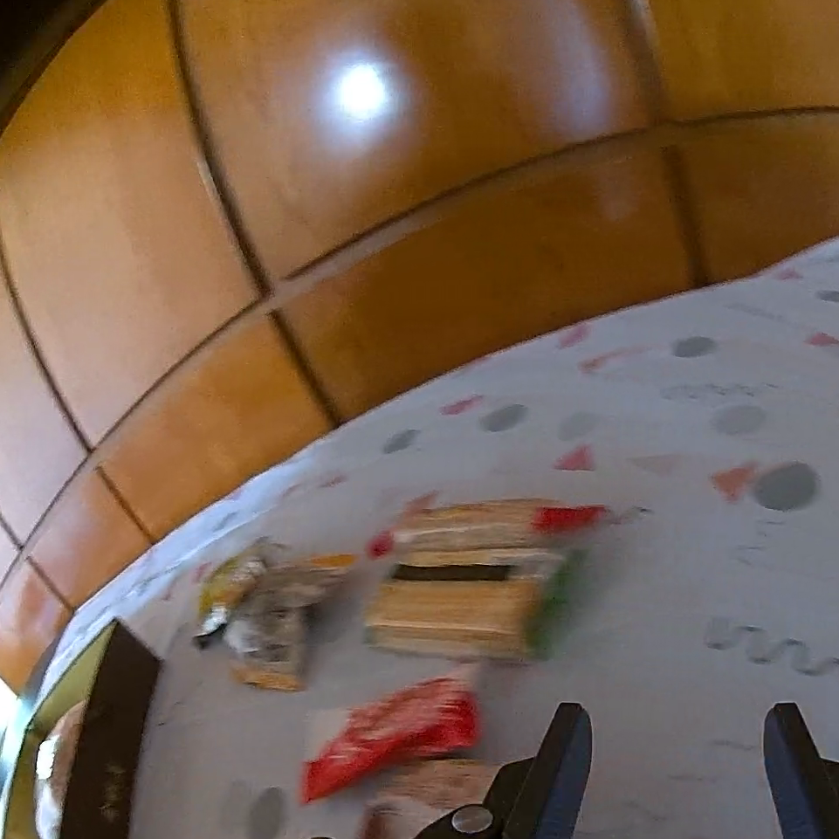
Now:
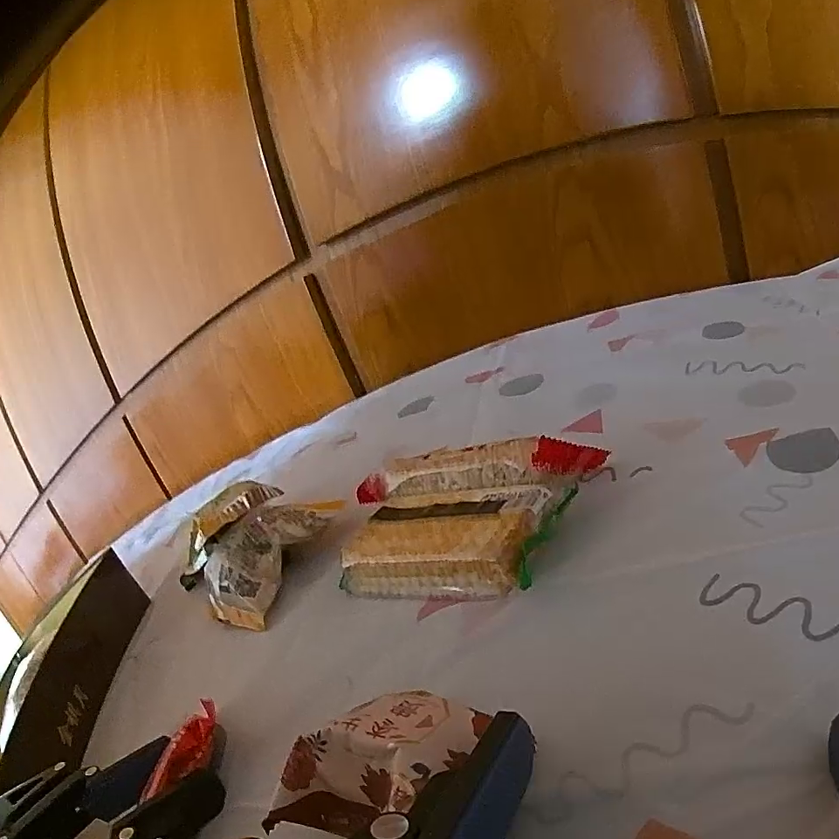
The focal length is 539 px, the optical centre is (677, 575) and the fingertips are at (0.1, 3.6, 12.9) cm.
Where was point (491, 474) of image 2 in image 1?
[496, 535]
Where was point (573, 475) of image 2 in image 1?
[573, 532]
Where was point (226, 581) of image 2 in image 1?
[253, 648]
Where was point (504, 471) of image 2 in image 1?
[507, 533]
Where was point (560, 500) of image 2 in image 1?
[565, 562]
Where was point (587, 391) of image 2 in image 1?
[570, 422]
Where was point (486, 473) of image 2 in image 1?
[491, 534]
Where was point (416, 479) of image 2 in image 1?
[424, 537]
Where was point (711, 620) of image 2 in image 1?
[719, 662]
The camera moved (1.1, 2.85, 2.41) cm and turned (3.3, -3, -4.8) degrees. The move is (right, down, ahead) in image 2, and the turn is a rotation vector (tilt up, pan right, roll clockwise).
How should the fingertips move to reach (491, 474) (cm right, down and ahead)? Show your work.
Same point in image 1: (496, 535)
Lens distortion: small
Corrected for the turn = (496, 535) rotated by (-3.3, 3, 4.8) degrees = (530, 553)
Parallax in y = 553 − 474 = 79 px
Pixels from centre = 553 − 575 = -22 px
Depth = (focal length × move down − pixels from centre × move ahead) / parallax = (539 × 2.85 − (-22) × 2.41) / 79 = (1536.15 − (-53.02)) / 79 = 1589.17 / 79 = 20.1 cm
Right of the camera ≈ -7.3 cm
Down from the camera ≈ -4.0 cm
From the fingertips = (right, down, depth) − fingertips = (-7.3, -4.0, 20.1) − (0.1, 3.6, 12.9) = (-7.4, -7.6, 7.2) cm
Between the fingers? no
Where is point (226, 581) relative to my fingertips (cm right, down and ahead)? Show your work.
Same point in image 1: (253, 648)
Lens distortion: too large to triangulate
Estimated depth ≈ 19.1 cm
Right of the camera ≈ -21.6 cm
Down from the camera ≈ 0.3 cm
From the fingertips = (right, down, depth) − fingertips = (-21.6, 0.3, 19.1) − (0.1, 3.6, 12.9) = (-21.7, -3.3, 6.2) cm
Between the fingers? no
